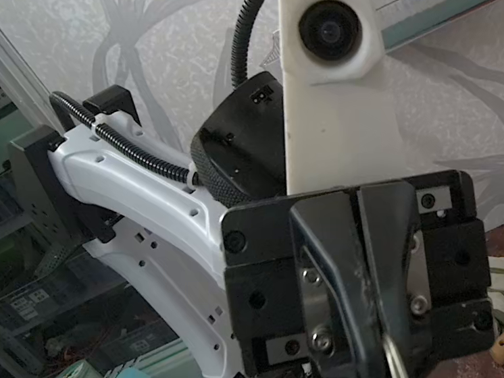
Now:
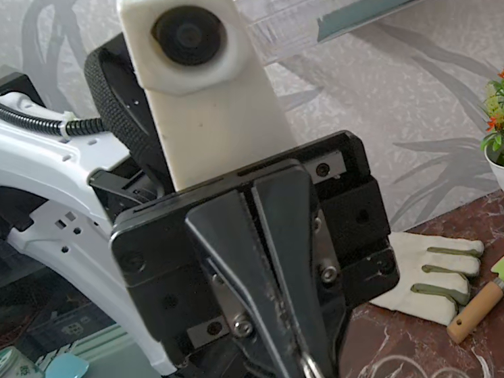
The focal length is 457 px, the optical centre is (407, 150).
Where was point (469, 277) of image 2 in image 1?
out of view
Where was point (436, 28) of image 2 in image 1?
[473, 46]
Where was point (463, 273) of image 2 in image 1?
out of view
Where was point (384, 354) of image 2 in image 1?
hidden
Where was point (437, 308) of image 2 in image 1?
hidden
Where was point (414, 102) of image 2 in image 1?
[453, 121]
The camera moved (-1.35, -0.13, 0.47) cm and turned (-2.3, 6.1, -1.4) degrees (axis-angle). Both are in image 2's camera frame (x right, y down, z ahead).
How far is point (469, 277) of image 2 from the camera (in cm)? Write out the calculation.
Same point in image 1: out of view, so can't triangulate
Depth by eye ≈ 61.7 cm
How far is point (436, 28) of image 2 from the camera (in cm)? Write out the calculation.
Same point in image 1: (473, 46)
Lens distortion: small, but non-square pixels can throw off triangulation
Depth by eye ≈ 71.9 cm
